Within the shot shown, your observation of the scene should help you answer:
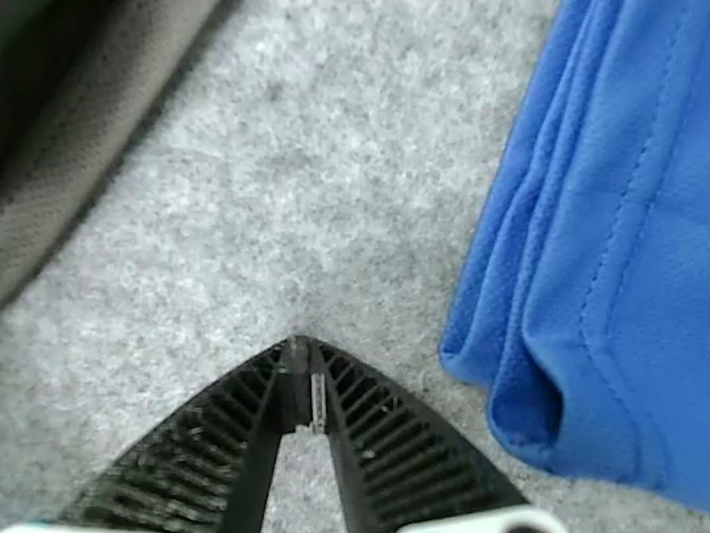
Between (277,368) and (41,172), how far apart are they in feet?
0.191

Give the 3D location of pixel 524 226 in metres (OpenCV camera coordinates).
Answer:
(0.032, -0.008, 0.116)

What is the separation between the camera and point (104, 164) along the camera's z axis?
0.113 meters

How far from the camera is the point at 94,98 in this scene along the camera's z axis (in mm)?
109

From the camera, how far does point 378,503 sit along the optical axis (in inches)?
3.27

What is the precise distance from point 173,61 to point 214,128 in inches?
0.55

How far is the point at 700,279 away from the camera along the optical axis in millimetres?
119

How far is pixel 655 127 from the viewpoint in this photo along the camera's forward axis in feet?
0.368

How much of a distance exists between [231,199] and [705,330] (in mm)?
96

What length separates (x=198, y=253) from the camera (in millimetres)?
119

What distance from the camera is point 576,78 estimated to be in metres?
0.109

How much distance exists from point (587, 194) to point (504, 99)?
2.3 centimetres

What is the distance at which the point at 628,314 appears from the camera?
0.120 metres

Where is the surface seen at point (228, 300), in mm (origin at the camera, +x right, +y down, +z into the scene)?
(-26, 7, 121)

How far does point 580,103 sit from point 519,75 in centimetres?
1.2

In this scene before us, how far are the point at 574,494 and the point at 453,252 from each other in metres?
0.060

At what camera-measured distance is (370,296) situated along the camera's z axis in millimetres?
121

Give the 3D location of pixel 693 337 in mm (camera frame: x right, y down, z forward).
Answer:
(66, 14, 121)
